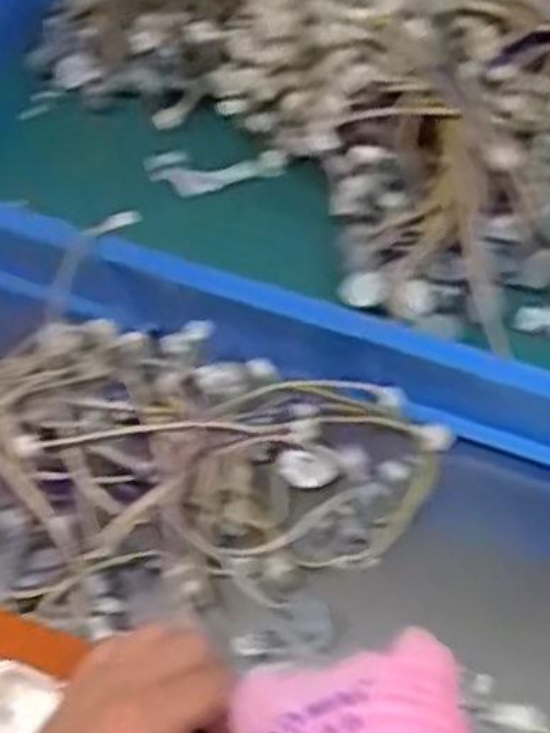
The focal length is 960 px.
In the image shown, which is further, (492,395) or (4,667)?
(492,395)

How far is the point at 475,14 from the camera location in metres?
0.69

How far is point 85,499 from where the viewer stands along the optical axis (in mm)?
585

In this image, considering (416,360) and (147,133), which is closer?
(416,360)

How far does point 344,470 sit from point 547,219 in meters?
0.22

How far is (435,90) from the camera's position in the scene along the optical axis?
629mm

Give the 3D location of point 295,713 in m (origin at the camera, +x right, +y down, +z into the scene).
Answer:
(0.006, 0.112, 0.300)

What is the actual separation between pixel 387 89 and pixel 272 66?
0.305 feet

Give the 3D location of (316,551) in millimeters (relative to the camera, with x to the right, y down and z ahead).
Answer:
(26, 116, 591)

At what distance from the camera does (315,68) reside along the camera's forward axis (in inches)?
27.28

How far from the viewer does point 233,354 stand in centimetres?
65.5

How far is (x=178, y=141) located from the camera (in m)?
0.77

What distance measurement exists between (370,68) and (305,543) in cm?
30.8

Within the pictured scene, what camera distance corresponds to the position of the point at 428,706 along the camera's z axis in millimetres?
307

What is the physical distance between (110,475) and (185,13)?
0.37m

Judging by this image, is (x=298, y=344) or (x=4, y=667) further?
(x=298, y=344)

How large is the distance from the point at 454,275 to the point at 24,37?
39.2 centimetres

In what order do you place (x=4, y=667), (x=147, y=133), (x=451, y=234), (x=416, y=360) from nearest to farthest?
(x=4, y=667), (x=416, y=360), (x=451, y=234), (x=147, y=133)

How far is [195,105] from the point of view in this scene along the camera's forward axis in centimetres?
80.0

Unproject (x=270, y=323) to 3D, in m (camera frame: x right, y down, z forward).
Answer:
(-0.002, -0.025, 0.620)

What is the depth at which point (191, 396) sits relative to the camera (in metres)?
0.61

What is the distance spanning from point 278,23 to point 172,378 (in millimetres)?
265

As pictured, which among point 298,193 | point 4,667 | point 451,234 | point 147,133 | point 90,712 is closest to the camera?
point 90,712
